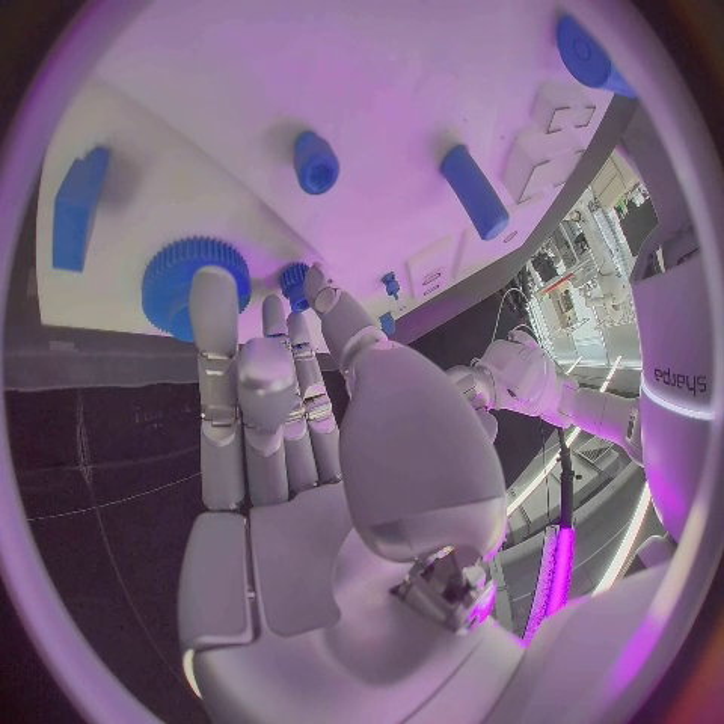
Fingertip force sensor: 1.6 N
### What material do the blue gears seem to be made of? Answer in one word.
Plastic

### The point at 186,319 from the small blue peg seen at 294,278, distance? Reply in plain English.
67 mm or so.

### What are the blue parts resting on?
The blue parts are resting on a white surface.

### closest to cam between the blue gear seen at 181,278 and the small blue peg seen at 294,278? Reply in plain English.
The blue gear sits closer.

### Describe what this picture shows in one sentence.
A grey robotic hand reaches toward blue gears and other blue parts on a white surface, with a robot arm and a lit room in the background.

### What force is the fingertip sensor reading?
The fingertip sensor is reading 1.6 N.

